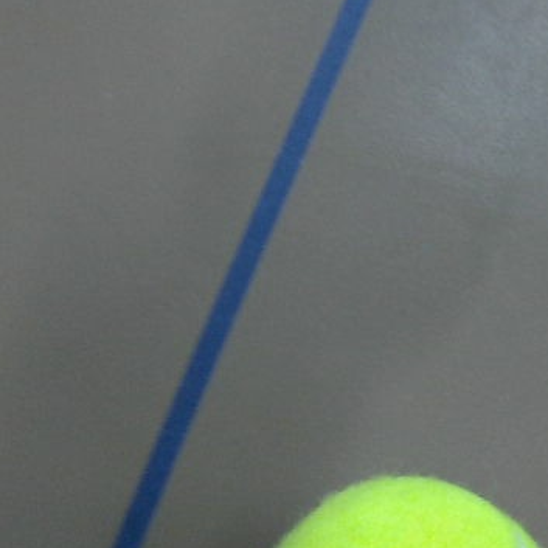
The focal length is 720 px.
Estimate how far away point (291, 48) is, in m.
0.304
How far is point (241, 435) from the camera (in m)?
0.285
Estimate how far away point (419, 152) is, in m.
0.302
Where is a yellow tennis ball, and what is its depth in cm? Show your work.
Location: (407, 533)
Endpoints: (289, 534), (527, 534)
Size in pixels = 527 - 289 = 238 px
Physical size: about 4.8 cm
Depth = focal length * physical size / size in pixels = 720 * 4.8 / 238 = 14.5 cm
